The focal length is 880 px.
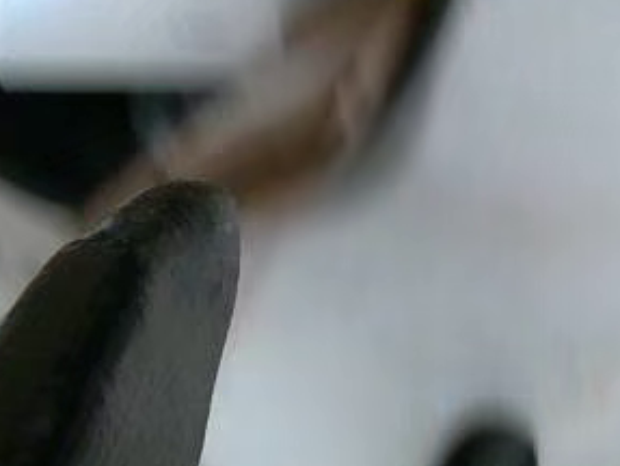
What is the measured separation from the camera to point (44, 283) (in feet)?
0.260

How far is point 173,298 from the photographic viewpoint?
0.262ft

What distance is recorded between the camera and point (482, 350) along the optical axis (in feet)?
2.197

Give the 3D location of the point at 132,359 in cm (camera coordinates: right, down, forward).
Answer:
(-1.4, 1.0, 7.1)

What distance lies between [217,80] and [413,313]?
9.43 inches

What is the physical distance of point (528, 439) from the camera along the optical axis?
661 mm

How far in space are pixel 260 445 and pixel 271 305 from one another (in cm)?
10.8

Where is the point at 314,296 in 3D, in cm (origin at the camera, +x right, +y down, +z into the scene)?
(0.2, 4.8, 69.6)

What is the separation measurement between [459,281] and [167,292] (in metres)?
0.609

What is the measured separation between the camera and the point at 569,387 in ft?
2.156

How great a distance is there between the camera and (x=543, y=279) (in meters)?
0.661

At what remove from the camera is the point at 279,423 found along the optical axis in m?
0.700

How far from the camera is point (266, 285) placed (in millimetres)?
703

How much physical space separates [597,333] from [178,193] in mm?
611

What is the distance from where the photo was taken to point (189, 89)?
1.891ft

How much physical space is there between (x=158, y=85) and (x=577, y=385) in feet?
1.230

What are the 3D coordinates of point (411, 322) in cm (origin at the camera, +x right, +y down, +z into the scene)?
(7.7, 6.8, 68.0)

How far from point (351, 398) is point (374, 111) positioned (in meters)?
0.334
